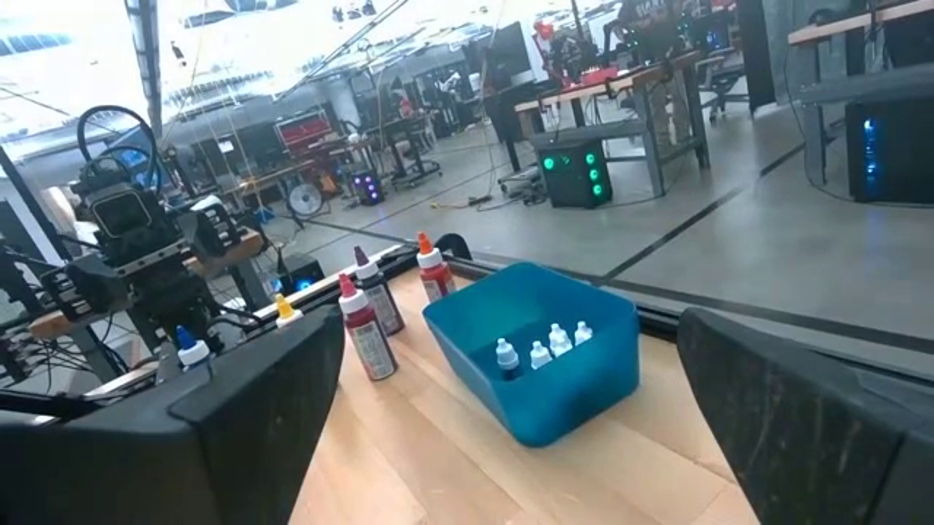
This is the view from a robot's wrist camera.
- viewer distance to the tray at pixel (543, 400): 330 millimetres.
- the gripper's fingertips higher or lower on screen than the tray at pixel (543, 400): Higher.
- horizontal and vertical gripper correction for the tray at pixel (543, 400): Right: 42 millimetres; down: 149 millimetres.
